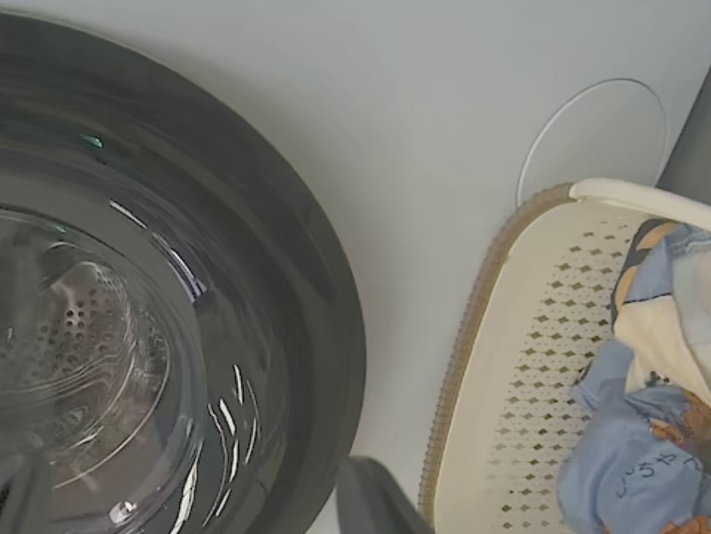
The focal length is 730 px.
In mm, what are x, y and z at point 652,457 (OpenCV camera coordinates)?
(173, 115, 469)

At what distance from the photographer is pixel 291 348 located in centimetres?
44.7

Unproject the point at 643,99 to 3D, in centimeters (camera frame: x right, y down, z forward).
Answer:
(17.2, -9.9, 53.4)

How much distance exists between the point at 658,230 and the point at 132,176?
0.289 m

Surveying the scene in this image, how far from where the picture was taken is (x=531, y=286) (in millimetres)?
537

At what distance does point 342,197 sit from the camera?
1.532 ft

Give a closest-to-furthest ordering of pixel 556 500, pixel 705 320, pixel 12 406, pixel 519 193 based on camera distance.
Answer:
pixel 705 320 < pixel 12 406 < pixel 519 193 < pixel 556 500

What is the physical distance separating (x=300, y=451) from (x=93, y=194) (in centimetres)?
22.1

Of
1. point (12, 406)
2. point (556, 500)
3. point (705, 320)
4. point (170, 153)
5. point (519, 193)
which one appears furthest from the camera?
point (556, 500)

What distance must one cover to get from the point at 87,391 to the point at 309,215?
210 mm

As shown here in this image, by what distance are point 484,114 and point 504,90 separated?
0.055 feet

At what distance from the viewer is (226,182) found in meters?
0.384

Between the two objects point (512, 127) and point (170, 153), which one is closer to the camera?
point (170, 153)

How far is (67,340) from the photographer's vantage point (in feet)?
1.519

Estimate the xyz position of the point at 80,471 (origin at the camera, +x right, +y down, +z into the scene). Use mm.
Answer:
(-201, 147, 496)

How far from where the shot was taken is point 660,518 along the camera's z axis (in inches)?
17.84

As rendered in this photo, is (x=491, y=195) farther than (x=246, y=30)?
Yes

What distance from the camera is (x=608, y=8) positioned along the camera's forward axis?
49.7cm

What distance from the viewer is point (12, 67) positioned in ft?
1.036

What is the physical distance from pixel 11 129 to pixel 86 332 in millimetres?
170

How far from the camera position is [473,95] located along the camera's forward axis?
480 mm

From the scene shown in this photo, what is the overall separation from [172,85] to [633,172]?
335 millimetres

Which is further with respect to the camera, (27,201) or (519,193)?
(519,193)
